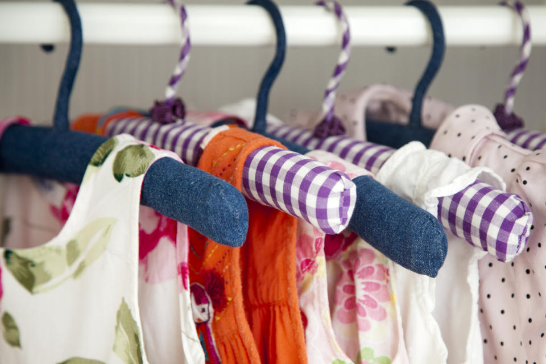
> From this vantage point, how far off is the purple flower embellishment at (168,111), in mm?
696 millimeters.
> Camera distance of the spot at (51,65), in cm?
98.6 centimeters.
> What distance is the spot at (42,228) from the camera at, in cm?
76.1 centimeters.
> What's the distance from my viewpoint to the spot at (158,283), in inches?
23.8 inches.
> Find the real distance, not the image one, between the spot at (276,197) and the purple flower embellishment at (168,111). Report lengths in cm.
18.6 centimeters.
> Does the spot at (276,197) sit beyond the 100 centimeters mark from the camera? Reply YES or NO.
NO.
